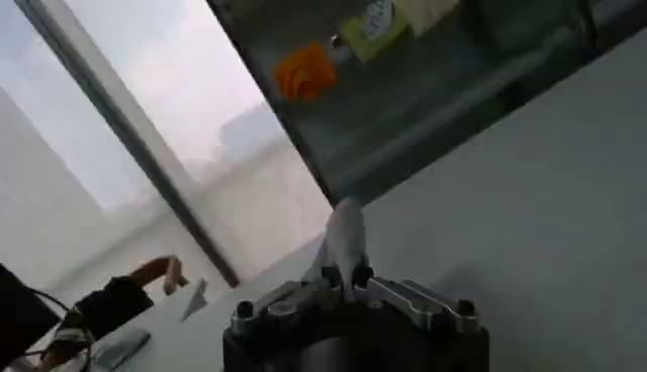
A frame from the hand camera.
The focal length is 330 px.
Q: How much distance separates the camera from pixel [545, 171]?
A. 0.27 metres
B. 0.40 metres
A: B
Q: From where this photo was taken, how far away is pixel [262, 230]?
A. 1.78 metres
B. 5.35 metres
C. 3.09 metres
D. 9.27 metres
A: A
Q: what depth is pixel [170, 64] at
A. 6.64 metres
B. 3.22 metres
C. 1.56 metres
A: C
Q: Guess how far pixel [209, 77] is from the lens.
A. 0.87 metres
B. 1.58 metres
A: B
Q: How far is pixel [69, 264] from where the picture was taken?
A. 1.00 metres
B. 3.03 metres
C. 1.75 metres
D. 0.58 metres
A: C
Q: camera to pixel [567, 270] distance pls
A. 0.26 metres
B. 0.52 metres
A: A
